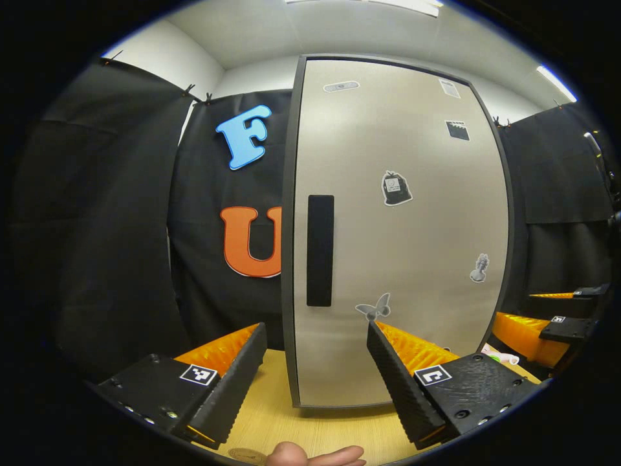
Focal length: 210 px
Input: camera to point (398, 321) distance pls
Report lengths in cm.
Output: 25.5cm.
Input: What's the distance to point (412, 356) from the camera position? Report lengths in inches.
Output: 3.4in.
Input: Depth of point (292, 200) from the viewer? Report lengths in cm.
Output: Estimated at 26.3cm.
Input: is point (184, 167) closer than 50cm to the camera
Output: nope
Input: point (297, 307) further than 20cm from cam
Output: yep
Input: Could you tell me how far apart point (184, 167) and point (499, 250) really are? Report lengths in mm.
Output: That's roughly 1083mm.
